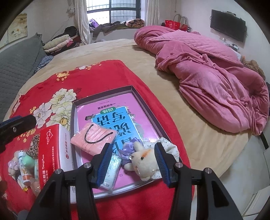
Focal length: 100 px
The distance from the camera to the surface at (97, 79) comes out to 46.0 centimetres.
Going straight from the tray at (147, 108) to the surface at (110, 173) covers 20.2 centimetres.
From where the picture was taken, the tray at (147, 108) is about 30.2 centimetres away.
